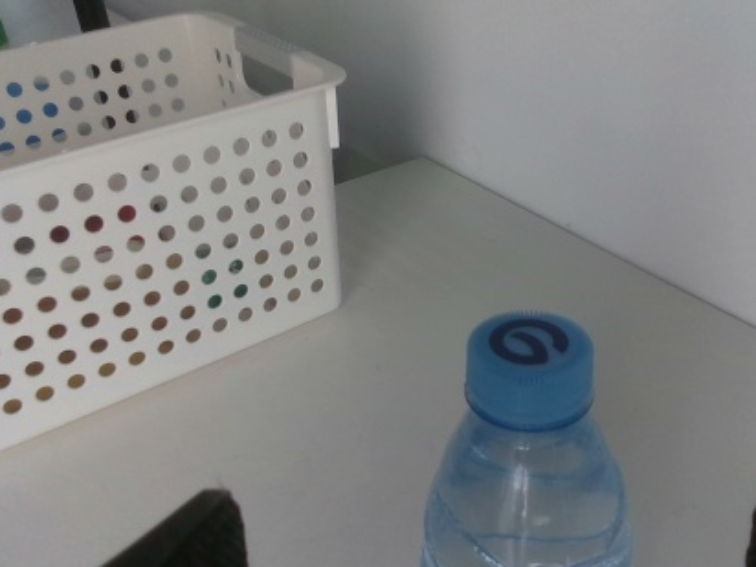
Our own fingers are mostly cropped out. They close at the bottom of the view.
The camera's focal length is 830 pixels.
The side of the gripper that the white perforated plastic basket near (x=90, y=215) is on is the left.
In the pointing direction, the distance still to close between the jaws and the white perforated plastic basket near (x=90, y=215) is 27.7 centimetres.
